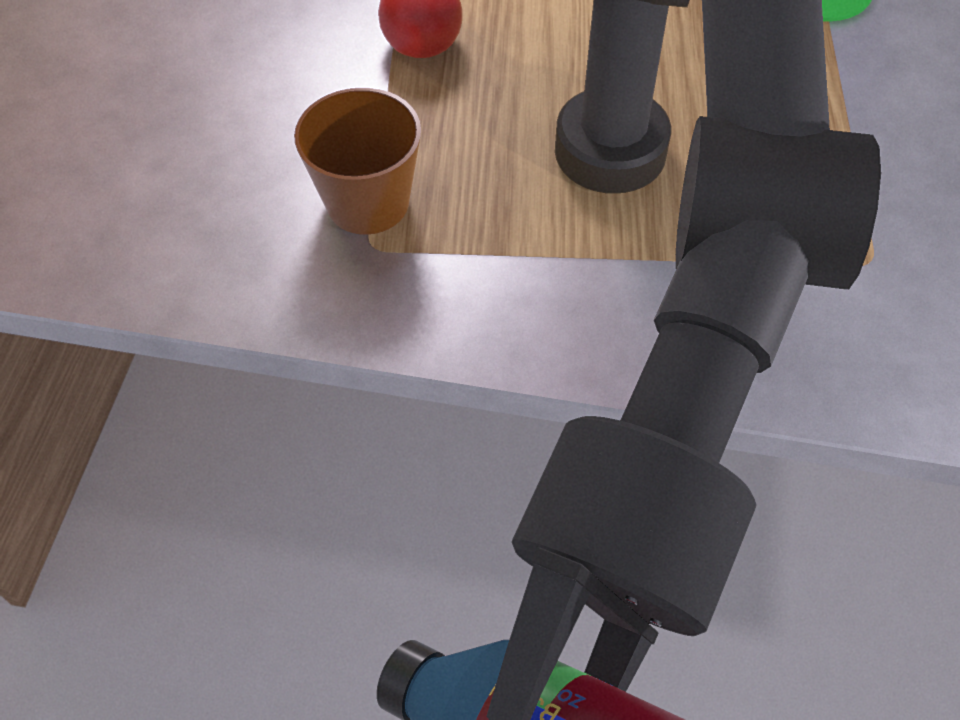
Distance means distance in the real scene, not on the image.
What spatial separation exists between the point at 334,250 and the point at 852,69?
46.2cm

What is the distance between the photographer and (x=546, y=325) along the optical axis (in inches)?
29.47

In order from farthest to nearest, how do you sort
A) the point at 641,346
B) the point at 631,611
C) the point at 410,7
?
the point at 410,7 > the point at 641,346 > the point at 631,611

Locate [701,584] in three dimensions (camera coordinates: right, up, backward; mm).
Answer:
(80, -81, -382)

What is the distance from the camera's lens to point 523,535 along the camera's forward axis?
1.311ft

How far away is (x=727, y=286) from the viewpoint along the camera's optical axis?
1.378 ft

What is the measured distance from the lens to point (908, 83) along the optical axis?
2.874 ft

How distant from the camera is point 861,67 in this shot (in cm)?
88.7

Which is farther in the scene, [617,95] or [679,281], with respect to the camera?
[617,95]

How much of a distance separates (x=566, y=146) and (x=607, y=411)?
0.701 feet

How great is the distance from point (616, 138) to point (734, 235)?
374 mm

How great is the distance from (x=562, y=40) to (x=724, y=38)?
0.48 m

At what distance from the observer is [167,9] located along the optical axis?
93.3cm

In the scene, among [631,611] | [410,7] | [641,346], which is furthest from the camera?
[410,7]

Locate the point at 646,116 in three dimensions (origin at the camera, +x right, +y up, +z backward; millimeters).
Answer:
(123, 180, -780)

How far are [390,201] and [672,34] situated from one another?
1.050ft

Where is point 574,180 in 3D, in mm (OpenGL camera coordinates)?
(73, 138, -813)

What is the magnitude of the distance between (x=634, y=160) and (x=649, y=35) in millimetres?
104

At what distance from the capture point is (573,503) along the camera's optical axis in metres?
0.39

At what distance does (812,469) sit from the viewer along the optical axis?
1504 millimetres

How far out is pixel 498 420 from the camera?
1.55 m

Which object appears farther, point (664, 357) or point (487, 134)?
point (487, 134)

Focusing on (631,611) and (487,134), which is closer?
(631,611)
